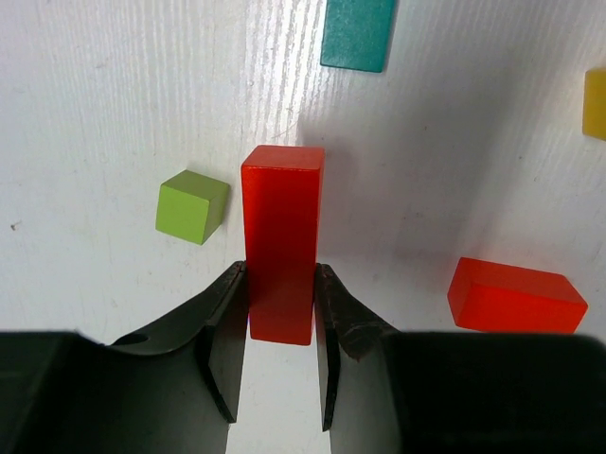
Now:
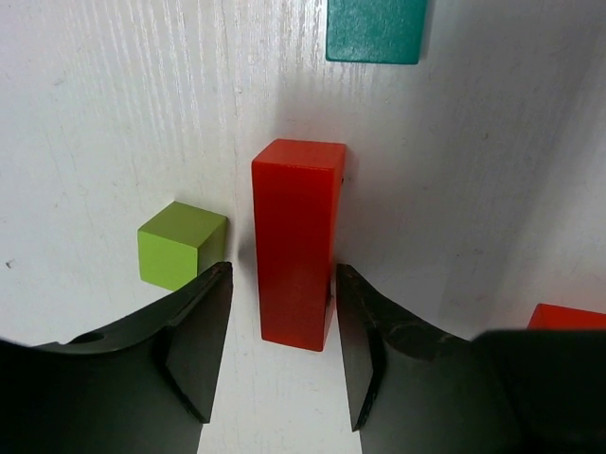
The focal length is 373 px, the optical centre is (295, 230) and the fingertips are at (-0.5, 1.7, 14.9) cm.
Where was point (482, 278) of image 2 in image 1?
[421, 237]
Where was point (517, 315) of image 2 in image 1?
[446, 267]
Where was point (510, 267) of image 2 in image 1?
[442, 227]
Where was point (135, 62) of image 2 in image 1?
[170, 56]
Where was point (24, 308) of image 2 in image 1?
[20, 270]
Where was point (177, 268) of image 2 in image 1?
[187, 223]
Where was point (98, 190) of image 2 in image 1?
[118, 158]
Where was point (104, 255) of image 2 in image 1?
[113, 216]
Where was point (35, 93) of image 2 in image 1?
[77, 73]
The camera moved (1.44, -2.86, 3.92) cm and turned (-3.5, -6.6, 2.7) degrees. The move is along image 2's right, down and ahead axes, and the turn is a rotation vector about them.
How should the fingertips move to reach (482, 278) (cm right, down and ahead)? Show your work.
In image 1: (421, 237)
Lens distortion: small
Corrected for the turn = (421, 237) rotated by (3.5, 6.6, -2.7) degrees = (471, 207)
Disparity in y = 207 − 278 = -71 px
Pixels from centre = 207 − 230 = -23 px
Depth = (focal length × move down − pixels from centre × move ahead) ÷ disparity = (373 × (-2.86) − (-23) × 3.92) ÷ (-71) = (-1066.78 − (-90.16)) ÷ (-71) = -976.62 ÷ (-71) = 13.8 cm
Right of the camera = (x − centre x) × depth ÷ focal length = (482 − 295) × 13.8 ÷ 373 = 6.9 cm
Down from the camera = (y − centre y) × depth ÷ focal length = (278 − 230) × 13.8 ÷ 373 = 1.8 cm
Offset = (right, down, depth) − fingertips = (6.9, 1.8, 13.8) − (-0.5, 1.7, 14.9) = (7.4, 0.1, -1.1) cm
If I closed now, would that point be between the fingertips? no
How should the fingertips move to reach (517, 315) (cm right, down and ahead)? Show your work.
In image 1: (446, 267)
Lens distortion: small
Corrected for the turn = (446, 267) rotated by (3.5, 6.6, -2.7) degrees = (499, 237)
Disparity in y = 237 − 315 = -78 px
Pixels from centre = 237 − 230 = 7 px
Depth = (focal length × move down − pixels from centre × move ahead) ÷ disparity = (373 × (-2.86) − 7 × 3.92) ÷ (-78) = (-1066.78 − 27.44) ÷ (-78) = -1094.22 ÷ (-78) = 14.0 cm
Right of the camera = (x − centre x) × depth ÷ focal length = (517 − 295) × 14.0 ÷ 373 = 8.3 cm
Down from the camera = (y − centre y) × depth ÷ focal length = (315 − 230) × 14.0 ÷ 373 = 3.2 cm
Offset = (right, down, depth) − fingertips = (8.3, 3.2, 14.0) − (-0.5, 1.7, 14.9) = (8.8, 1.5, -0.9) cm
If I closed now, would that point be between the fingertips? no
